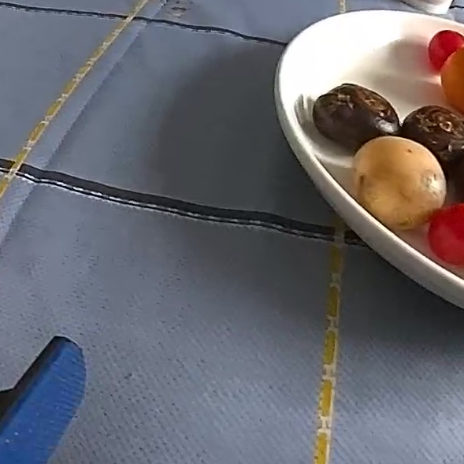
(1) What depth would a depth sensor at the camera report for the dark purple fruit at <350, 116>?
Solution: 231 millimeters
